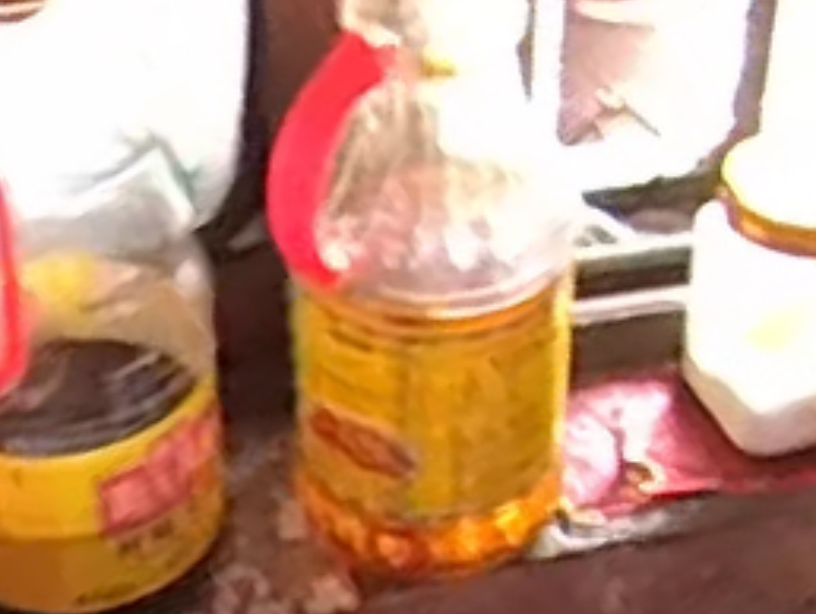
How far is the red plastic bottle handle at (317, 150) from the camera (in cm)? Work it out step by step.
Opposite edges: (352, 32), (291, 273)
Actual size ~ 7.8 cm
Apparent size = sqrt((352 - 291)**2 + (273 - 32)**2) = 249 px
Focal length ~ 1790 px
Distance from the camera = focal length * actual size / apparent size = 1790 * 7.8 / 249 = 56.1 cm
